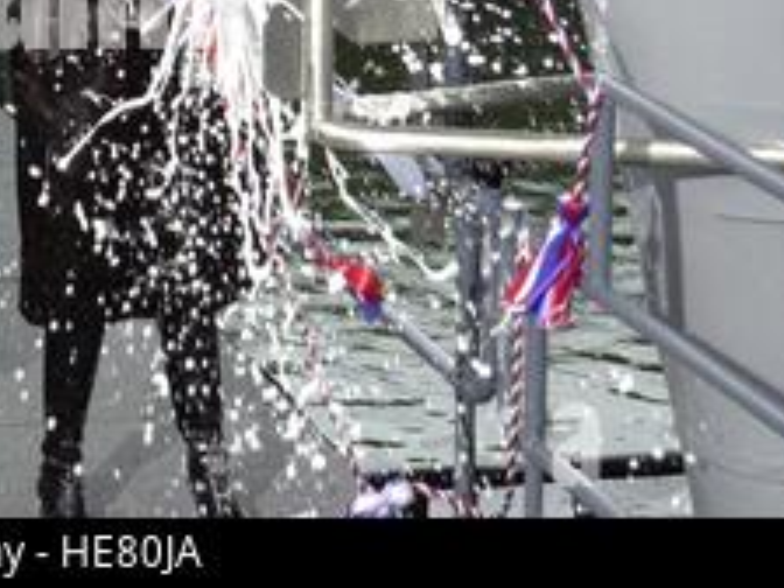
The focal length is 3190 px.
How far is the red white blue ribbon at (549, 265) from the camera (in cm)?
405.5
